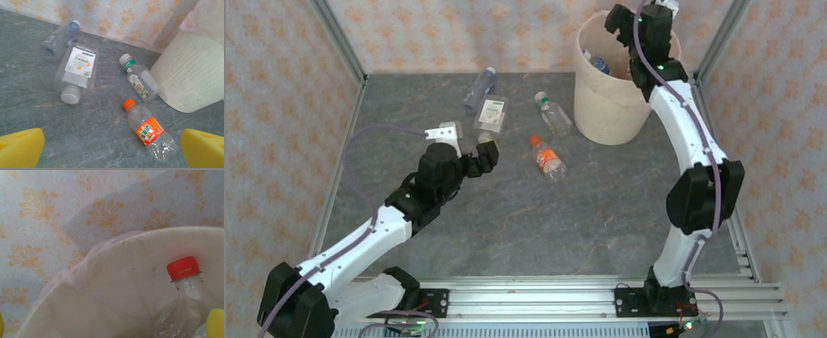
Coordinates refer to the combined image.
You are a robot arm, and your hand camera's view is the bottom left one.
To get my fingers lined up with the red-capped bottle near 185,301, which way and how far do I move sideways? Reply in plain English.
The left/right gap between the gripper fingers and the red-capped bottle near 185,301 measures 0.080 meters right.
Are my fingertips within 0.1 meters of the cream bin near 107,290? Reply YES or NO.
NO
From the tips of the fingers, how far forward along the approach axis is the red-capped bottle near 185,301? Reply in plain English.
The axial distance from the jaws to the red-capped bottle near 185,301 is 0.086 meters.
